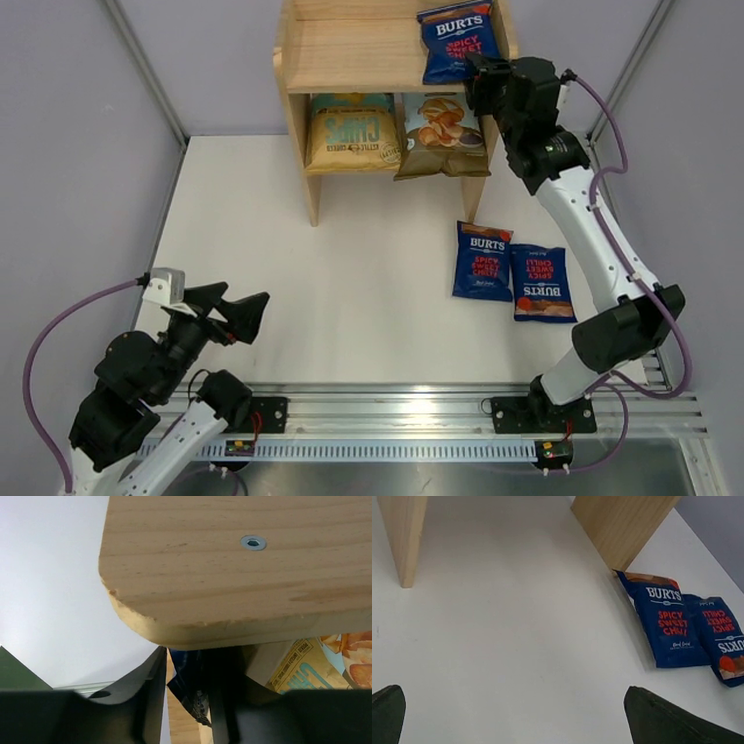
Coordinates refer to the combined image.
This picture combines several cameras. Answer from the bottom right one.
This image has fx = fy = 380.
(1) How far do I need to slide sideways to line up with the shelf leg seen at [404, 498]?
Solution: Approximately 14.1 cm left.
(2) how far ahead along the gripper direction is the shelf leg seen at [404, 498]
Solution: 34.4 cm from the fingertips.
